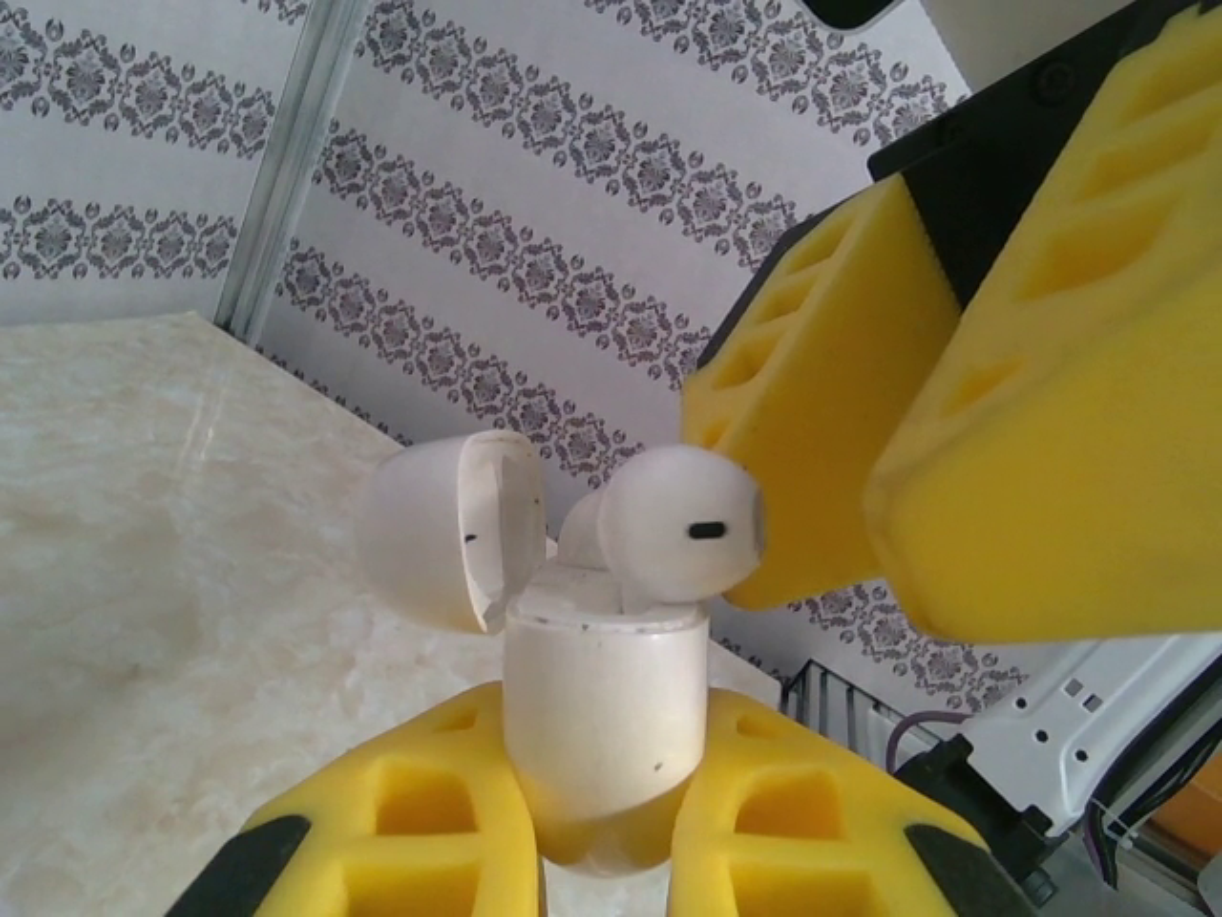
(1) The tiny curved white plastic earbud at [680, 511] is how far from the camera?
Solution: 2.8 inches
(2) How wide must the gripper open to fit around the tiny curved white plastic earbud at [680, 511]?
Solution: 0.6 inches
